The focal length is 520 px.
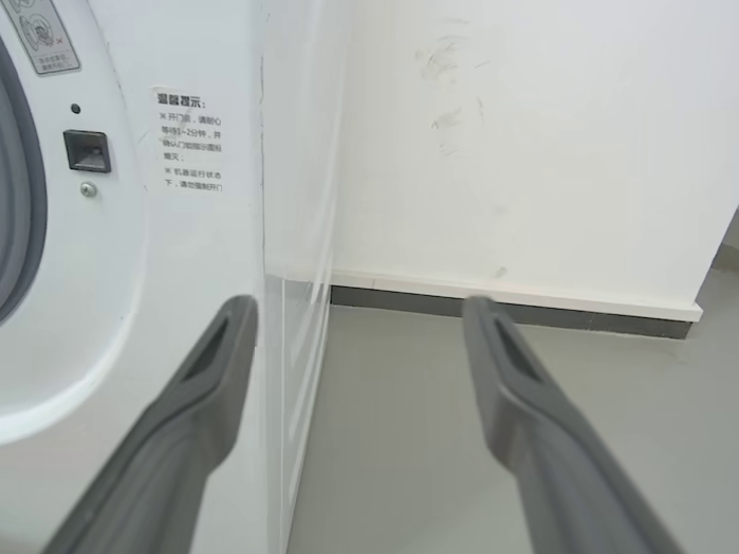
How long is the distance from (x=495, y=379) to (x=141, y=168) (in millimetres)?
230

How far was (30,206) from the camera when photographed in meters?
0.298

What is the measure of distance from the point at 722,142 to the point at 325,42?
2.348 ft

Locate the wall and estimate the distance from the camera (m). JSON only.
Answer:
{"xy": [579, 97], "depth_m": 0.812}

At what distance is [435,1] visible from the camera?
758 mm

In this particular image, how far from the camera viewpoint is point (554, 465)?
0.077 metres

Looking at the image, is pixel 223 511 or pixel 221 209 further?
pixel 223 511

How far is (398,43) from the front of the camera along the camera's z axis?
2.594 ft

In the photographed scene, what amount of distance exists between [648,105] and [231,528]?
81.8 centimetres

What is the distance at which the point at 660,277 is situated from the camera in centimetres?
95.4

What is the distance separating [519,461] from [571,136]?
2.785 feet

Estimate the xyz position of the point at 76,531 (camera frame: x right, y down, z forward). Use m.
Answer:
(-0.036, 0.031, 0.061)

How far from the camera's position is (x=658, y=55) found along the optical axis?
77.7cm

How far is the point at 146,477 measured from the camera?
6.9 cm

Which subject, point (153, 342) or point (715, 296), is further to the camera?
point (715, 296)

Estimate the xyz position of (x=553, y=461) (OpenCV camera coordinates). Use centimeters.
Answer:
(2.7, 2.7, 7.8)

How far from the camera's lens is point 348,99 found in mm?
833

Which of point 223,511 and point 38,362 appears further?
point 223,511
